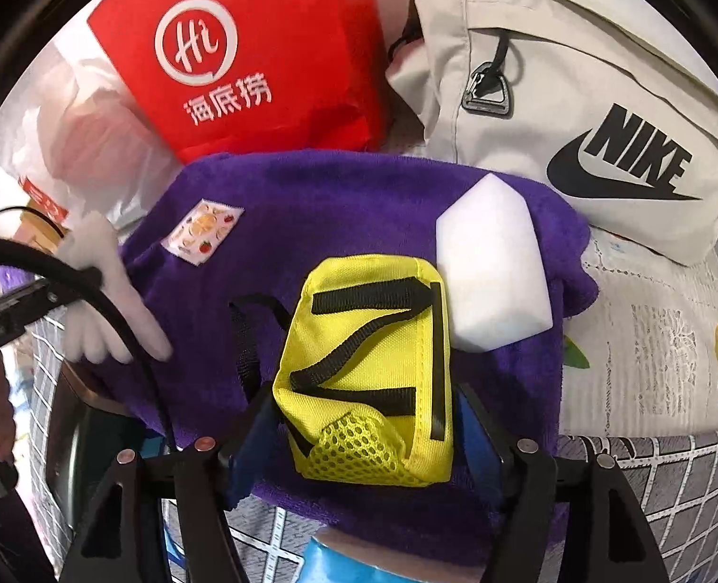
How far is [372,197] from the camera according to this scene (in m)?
0.20

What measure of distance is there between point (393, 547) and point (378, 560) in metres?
0.01

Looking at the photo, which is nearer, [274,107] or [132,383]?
[132,383]

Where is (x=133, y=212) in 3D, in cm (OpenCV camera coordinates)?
(-27.0, -10.0, 26.2)

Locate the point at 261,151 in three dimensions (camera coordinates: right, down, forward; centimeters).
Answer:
(-8.9, -13.0, 23.5)

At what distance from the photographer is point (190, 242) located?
0.22 m

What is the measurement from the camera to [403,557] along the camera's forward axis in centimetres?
7.0

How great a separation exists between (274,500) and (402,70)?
0.904 ft

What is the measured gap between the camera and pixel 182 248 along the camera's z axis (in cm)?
22.0

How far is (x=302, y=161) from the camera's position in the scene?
0.673 feet

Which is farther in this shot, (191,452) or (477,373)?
(477,373)

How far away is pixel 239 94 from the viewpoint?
0.18m

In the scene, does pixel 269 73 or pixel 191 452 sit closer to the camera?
pixel 191 452

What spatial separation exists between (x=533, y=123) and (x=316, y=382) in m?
0.18

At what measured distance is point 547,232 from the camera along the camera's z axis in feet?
0.44

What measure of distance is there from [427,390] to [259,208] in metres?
0.20

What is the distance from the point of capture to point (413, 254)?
0.585 feet
